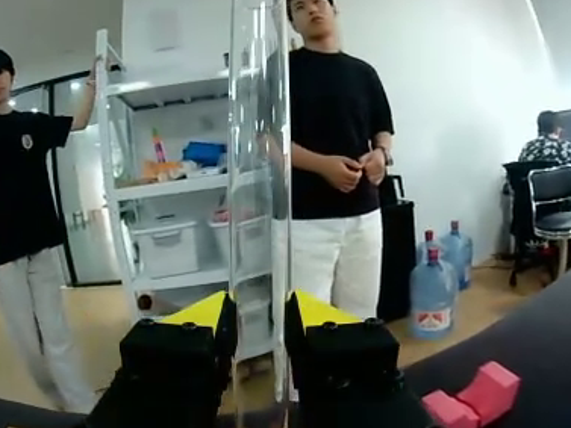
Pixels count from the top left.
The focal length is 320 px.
Input: Estimate the camera's range to the spot at pixel x=397, y=207. Give it in meters.
Output: Estimated at 1.68 m.
Input: From the camera's point of view, which is nearer: the spot at pixel x=468, y=227 or the spot at pixel x=340, y=91?
Output: The spot at pixel x=340, y=91 is in front.
Input: Work out how far the spot at pixel x=91, y=31 is from the camera's viewpoint. Give it in meters.
Output: Roughly 2.31 m.
Input: Tell me how far into the scene the spot at pixel x=467, y=21 sits, measured from the camera. Give it in meters.
Output: Estimated at 1.93 m.
Input: Depth of the spot at pixel x=453, y=105 from the viewer in meters?
Output: 2.00 m, roughly.
Input: Determine the distance from the spot at pixel x=91, y=31 to the spot at pixel x=20, y=269. Give it in meters.
Output: Around 2.59 m.
Input: Where along the depth axis is the spot at pixel x=20, y=269, counting from the camera in meters?
Output: I'd estimate 0.90 m.
Input: Please estimate how far the spot at pixel x=453, y=105 lies from the spot at pixel x=468, y=227. Give it in meters.
Output: I get 0.92 m.
